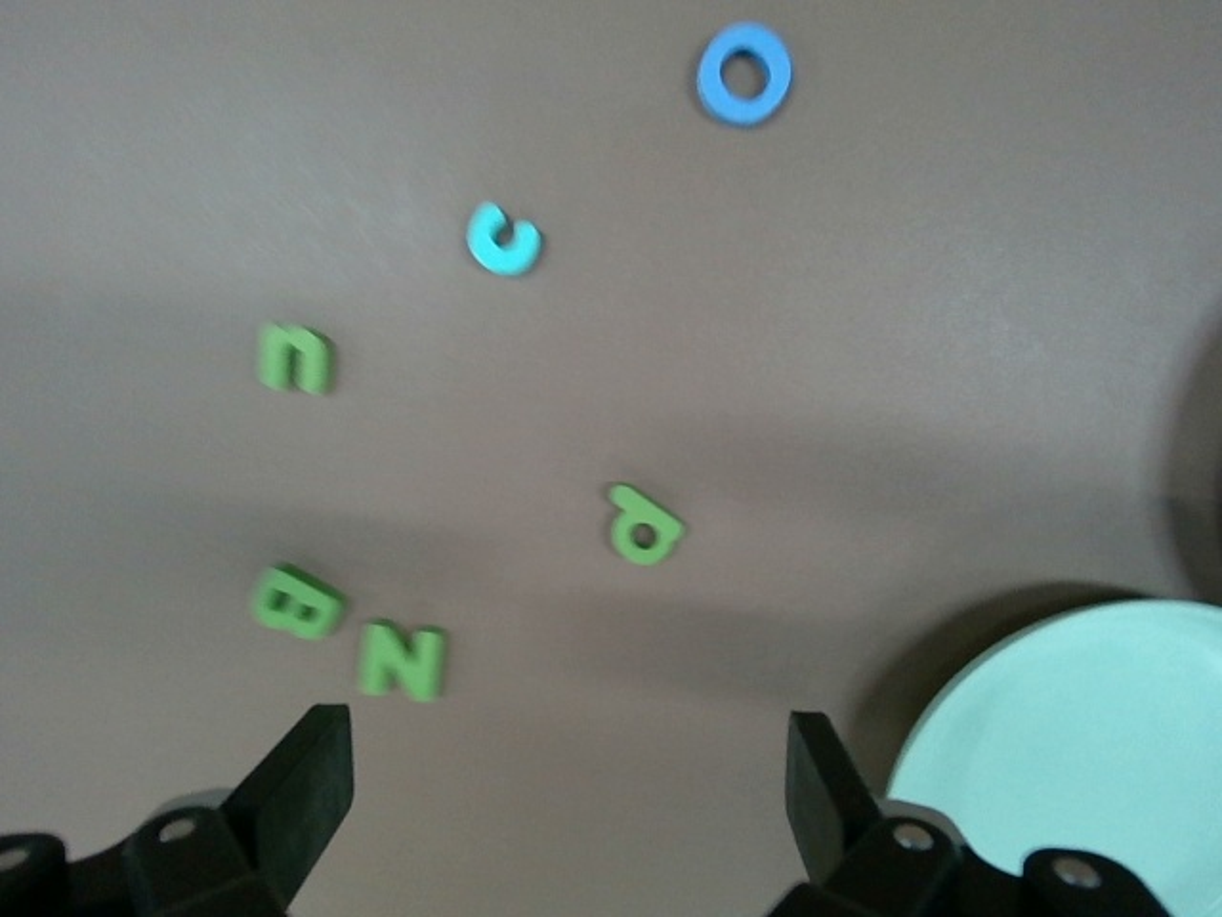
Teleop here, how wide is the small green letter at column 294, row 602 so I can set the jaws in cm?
2.4
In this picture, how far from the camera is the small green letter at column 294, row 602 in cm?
29.9
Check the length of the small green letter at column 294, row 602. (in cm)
3.5
